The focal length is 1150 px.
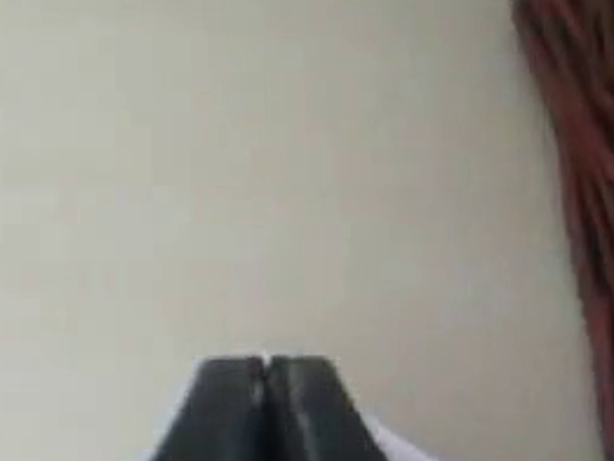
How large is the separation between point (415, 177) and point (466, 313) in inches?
1.75

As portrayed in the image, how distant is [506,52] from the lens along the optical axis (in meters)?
0.376

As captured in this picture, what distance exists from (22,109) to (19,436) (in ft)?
0.313

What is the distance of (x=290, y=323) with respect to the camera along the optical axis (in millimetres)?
317

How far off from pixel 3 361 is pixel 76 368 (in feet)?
0.060

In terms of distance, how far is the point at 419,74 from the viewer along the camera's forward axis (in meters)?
0.365

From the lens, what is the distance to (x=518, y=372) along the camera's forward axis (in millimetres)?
324

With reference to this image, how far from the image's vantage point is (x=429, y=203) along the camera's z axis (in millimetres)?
343

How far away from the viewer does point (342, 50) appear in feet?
1.191

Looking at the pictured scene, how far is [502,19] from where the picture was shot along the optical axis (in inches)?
15.03

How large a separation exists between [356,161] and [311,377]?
23.7 cm

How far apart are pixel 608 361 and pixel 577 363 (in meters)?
0.017

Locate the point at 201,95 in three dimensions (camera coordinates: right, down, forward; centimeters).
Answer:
(-3.2, -4.1, 34.5)

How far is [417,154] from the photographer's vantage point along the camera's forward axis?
0.351 m

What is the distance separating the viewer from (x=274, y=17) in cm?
36.3

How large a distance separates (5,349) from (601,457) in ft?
0.520

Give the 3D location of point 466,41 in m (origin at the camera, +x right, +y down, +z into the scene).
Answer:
(0.052, -0.062, 0.375)

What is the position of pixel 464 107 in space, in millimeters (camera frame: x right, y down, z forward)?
(49, -39, 362)
